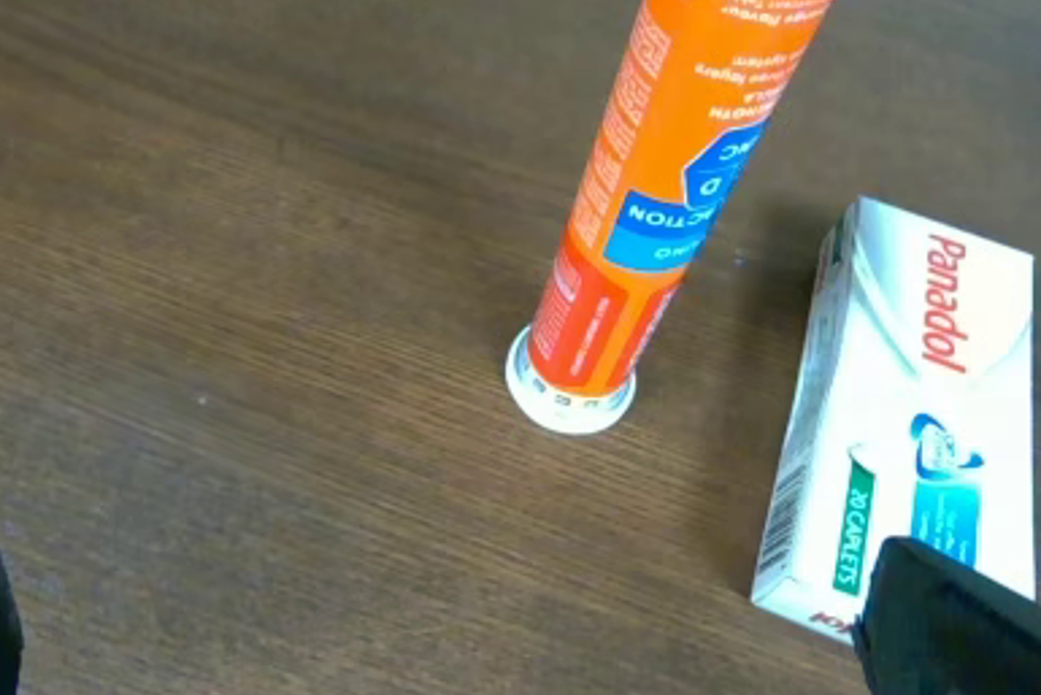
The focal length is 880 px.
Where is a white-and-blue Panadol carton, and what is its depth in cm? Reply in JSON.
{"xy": [909, 442], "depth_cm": 20.7}
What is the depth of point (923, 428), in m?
0.21
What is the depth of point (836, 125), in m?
0.31
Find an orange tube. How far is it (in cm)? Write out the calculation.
Location: (688, 133)
Opposite edges: (600, 119), (733, 185)
Span in the image = √((733 - 600)² + (185 - 119)²) = 148 px
Physical span ≈ 2.7 cm
Distance = focal length × physical span / span in the image = 880 × 2.7 / 148 = 16.1 cm
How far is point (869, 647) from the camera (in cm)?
9.5
